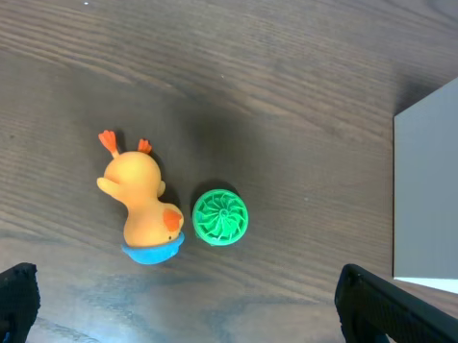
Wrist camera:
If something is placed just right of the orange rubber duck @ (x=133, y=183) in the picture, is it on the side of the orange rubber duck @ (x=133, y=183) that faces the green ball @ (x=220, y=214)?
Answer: yes
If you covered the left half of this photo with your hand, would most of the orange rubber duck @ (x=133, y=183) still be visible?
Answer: no
